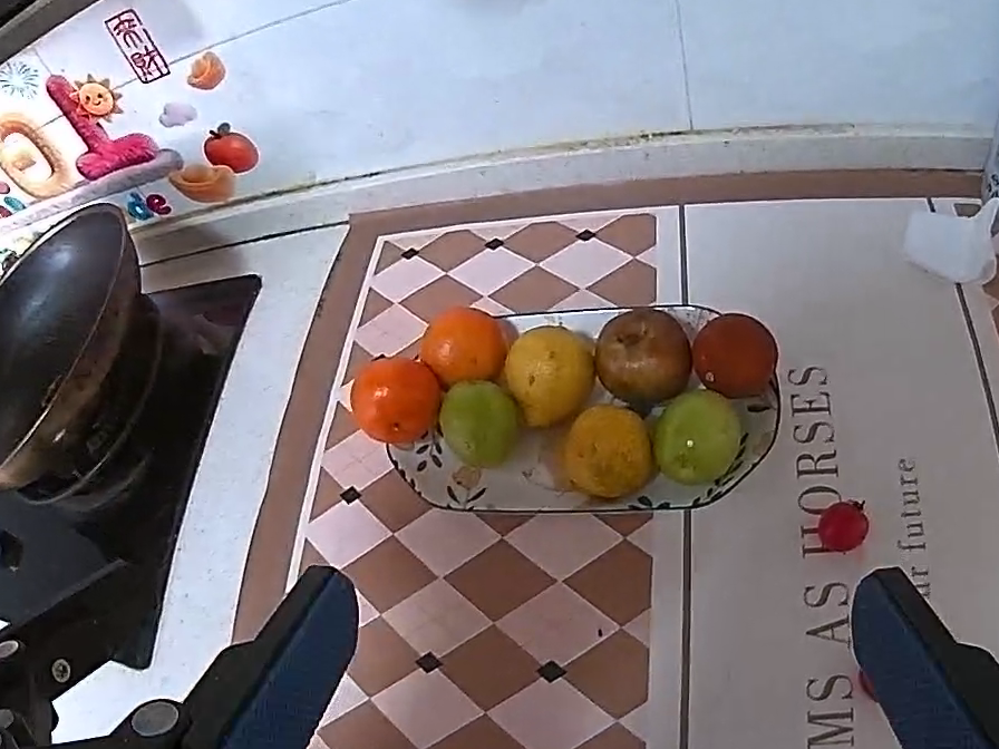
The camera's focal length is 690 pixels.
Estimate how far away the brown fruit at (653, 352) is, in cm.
45.3
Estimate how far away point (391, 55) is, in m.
0.506
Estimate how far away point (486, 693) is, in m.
0.403
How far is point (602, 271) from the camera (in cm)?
56.5
